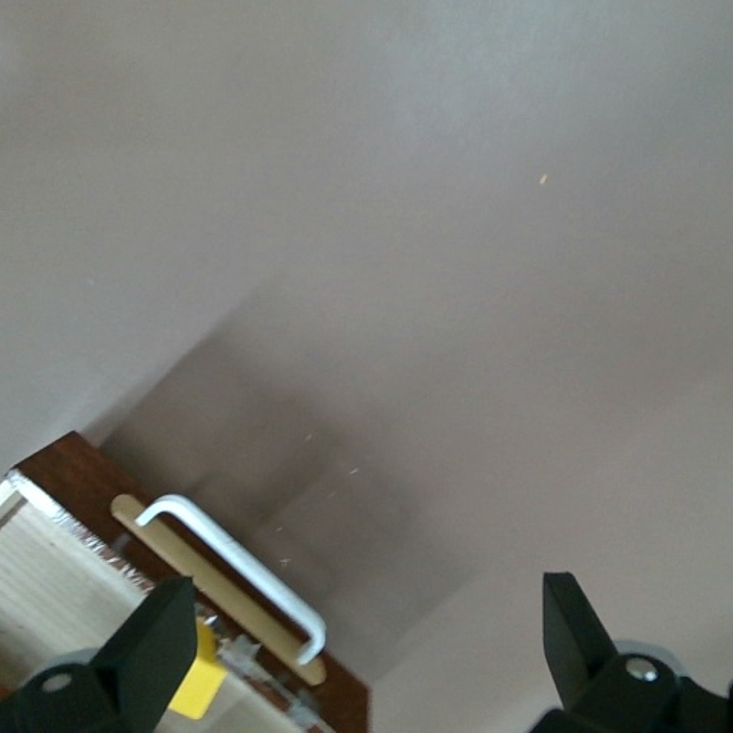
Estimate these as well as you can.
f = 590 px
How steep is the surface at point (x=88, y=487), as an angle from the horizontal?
87 degrees

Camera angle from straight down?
15 degrees

